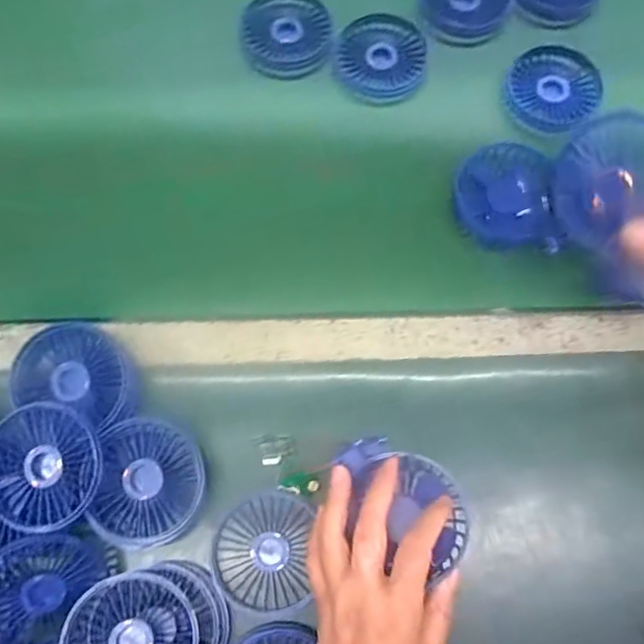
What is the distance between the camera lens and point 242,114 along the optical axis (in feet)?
2.333

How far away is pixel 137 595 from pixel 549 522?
1.015 feet

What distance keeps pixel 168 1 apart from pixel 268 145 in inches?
6.94

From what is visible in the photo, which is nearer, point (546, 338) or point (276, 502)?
point (276, 502)

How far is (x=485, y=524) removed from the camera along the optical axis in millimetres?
417

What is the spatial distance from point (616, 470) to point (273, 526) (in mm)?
271

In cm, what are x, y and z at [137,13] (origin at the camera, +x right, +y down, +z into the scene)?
(-19.5, -31.9, 63.8)

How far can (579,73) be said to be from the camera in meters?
0.550

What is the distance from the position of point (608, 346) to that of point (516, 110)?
0.237 meters

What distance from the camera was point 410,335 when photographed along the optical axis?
472 mm

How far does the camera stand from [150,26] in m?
0.646

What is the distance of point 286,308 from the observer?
79.9 centimetres

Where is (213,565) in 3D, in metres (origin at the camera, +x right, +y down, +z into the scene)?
(-0.080, 0.179, 0.393)

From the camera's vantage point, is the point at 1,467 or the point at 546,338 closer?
the point at 1,467

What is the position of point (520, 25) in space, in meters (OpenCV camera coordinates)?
(0.191, -0.282, 0.593)

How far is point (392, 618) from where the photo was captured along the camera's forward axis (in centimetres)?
32.2

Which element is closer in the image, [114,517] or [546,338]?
[114,517]

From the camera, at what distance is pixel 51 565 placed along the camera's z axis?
371mm

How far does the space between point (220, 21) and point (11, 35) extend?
8.47 inches

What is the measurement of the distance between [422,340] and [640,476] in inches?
7.85

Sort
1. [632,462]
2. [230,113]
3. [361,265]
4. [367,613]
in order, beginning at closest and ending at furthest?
[367,613] < [632,462] < [230,113] < [361,265]

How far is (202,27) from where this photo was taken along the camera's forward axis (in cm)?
66.8

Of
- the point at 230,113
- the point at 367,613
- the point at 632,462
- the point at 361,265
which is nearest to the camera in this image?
the point at 367,613
